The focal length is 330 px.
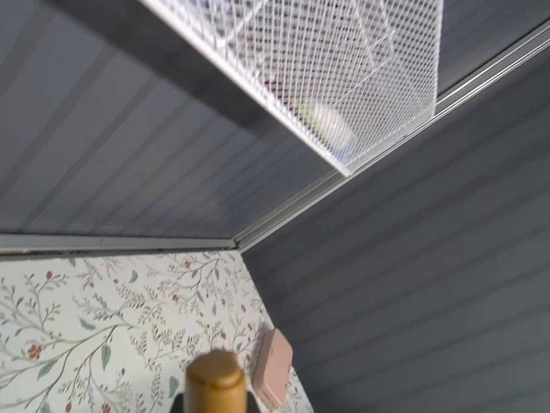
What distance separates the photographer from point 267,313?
81.4 cm

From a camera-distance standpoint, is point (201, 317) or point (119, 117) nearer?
point (119, 117)

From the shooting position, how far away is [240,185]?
640 millimetres

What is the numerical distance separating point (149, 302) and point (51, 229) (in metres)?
0.180

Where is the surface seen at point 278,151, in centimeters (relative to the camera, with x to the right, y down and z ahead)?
(0.1, -8.9, 60.3)

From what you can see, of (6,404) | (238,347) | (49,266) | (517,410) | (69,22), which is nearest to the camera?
(69,22)

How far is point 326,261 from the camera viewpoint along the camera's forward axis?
0.845m

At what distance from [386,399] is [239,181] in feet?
1.815

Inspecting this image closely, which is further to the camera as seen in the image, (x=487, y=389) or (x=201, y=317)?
(x=487, y=389)

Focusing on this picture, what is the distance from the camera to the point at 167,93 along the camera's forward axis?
34.0cm

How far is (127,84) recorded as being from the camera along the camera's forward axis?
303mm

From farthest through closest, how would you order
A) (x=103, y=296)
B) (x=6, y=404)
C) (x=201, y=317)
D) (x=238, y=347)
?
(x=238, y=347)
(x=201, y=317)
(x=103, y=296)
(x=6, y=404)

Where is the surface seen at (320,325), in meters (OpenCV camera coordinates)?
(0.102, 0.272, 0.837)

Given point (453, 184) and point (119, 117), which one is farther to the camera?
point (453, 184)

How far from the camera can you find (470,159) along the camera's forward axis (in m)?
0.759

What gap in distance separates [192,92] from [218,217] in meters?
0.393

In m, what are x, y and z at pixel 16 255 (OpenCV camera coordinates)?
(-0.316, 0.056, 0.355)

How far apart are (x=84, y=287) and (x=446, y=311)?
691mm

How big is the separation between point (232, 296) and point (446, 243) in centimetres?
45.0

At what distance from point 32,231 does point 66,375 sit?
0.190 meters

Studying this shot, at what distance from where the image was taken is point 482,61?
74.8 centimetres

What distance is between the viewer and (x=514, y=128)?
73.7 cm

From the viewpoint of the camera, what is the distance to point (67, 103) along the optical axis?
281mm
